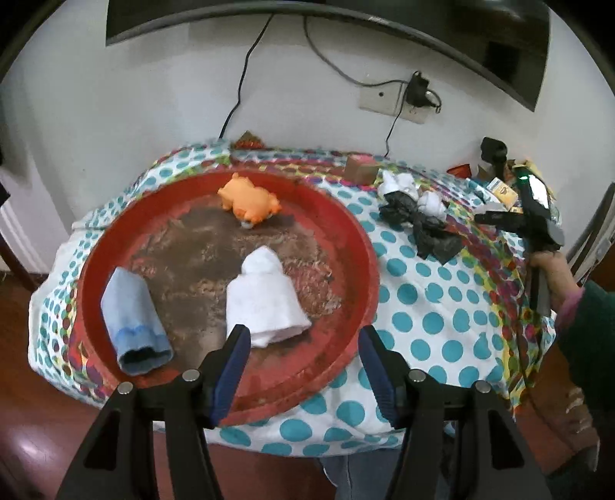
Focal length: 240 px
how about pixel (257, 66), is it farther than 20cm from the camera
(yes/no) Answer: Yes.
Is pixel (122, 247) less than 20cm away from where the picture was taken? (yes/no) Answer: No.
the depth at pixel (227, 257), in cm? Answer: 26.1cm.
